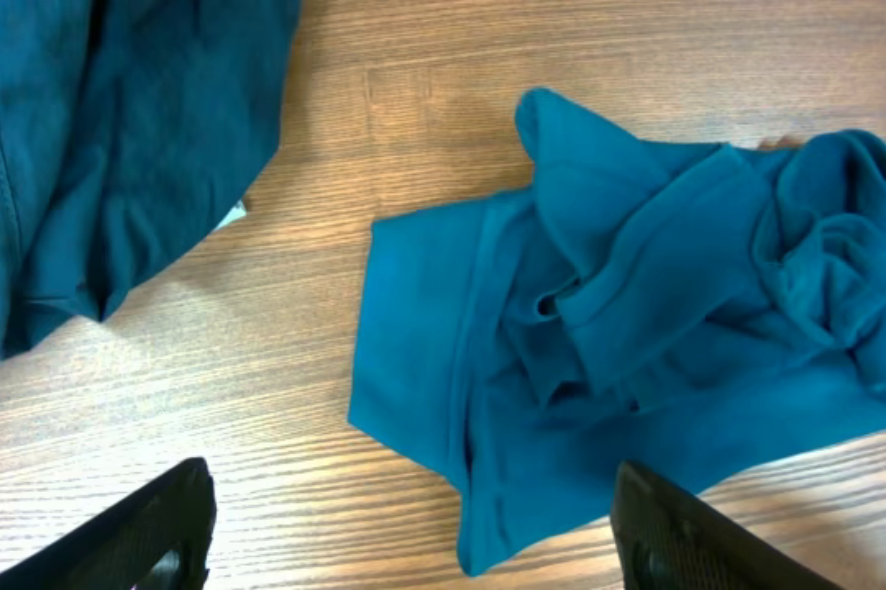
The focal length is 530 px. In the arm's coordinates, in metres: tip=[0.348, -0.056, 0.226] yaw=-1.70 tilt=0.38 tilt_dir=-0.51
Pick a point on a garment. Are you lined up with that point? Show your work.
Garment: at (666, 312)
Going straight down, the gripper lands at: (358, 310)
Gap right in the picture: about 0.196 m
Gap up in the picture: about -0.001 m
Picture right, in the arm's axes = (cos(yaw), sin(yaw)) = (cos(-1.70), sin(-1.70)) = (-0.129, -0.992)
Picture up, in the arm's axes = (-sin(yaw), cos(yaw)) = (0.992, -0.129)
Move = gap right * picture right + gap up * picture up = 0.196 * (-0.129, -0.992) + (-0.001) * (0.992, -0.129) = (-0.026, -0.194) m
Goal = tip + move = (0.348, -0.056) + (-0.026, -0.194) = (0.322, -0.250) m
Length of the move = sqrt((-0.026)^2 + (-0.194)^2) = 0.196 m
Lined up (within 0.02 m)? 0.196 >= 0.02, so no
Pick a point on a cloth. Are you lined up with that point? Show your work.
Cloth: at (86, 108)
Going straight down, the gripper lands at: (358, 310)
Gap right in the picture: about -0.109 m
Gap up in the picture: about 0.092 m
Picture right, in the arm's axes = (cos(yaw), sin(yaw)) = (cos(-1.70), sin(-1.70)) = (-0.129, -0.992)
Picture up, in the arm's axes = (-sin(yaw), cos(yaw)) = (0.992, -0.129)
Move = gap right * picture right + gap up * picture up = -0.109 * (-0.129, -0.992) + 0.092 * (0.992, -0.129) = (0.105, 0.096) m
Goal = tip + move = (0.348, -0.056) + (0.105, 0.096) = (0.453, 0.040) m
Length of the move = sqrt(0.105^2 + 0.096^2) = 0.142 m
Lined up (within 0.02 m)? 0.142 >= 0.02, so no
